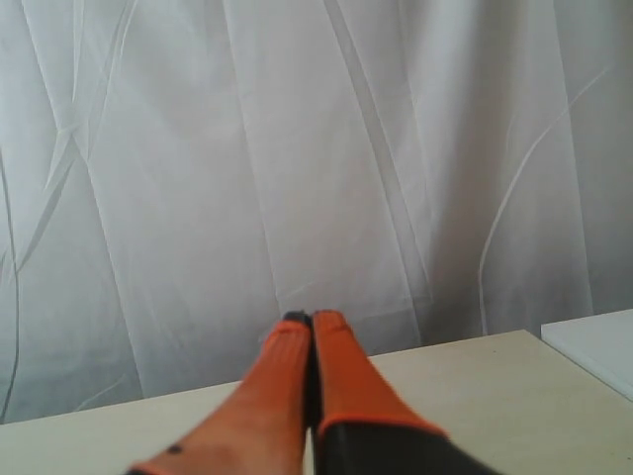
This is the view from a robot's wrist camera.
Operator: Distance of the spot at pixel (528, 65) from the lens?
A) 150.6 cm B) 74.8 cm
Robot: B
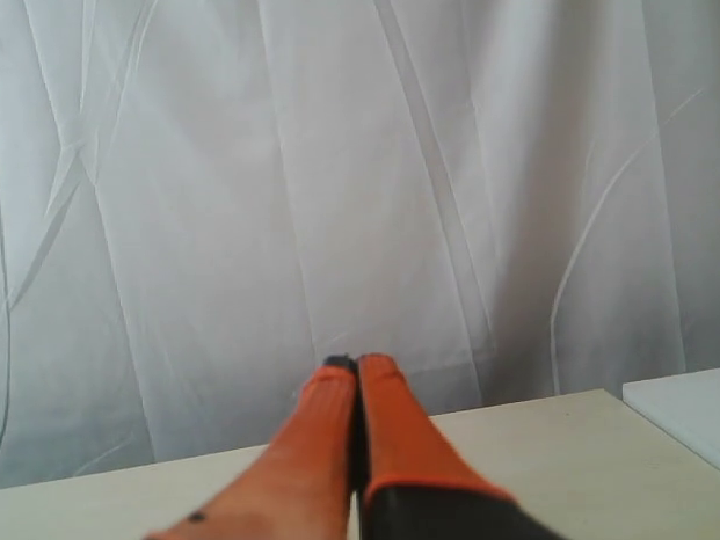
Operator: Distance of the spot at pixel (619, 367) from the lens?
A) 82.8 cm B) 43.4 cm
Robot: A
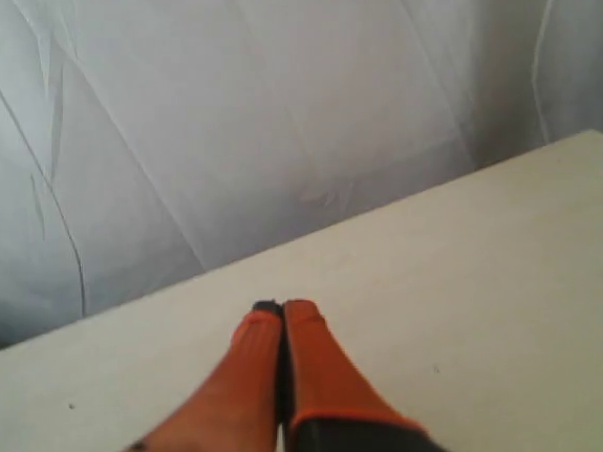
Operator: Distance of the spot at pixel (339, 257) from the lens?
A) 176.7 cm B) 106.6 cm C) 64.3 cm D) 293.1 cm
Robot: C
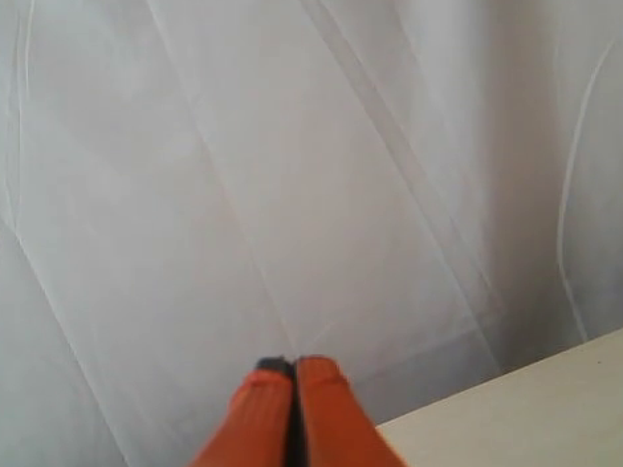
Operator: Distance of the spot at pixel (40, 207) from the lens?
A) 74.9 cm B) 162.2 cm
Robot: A
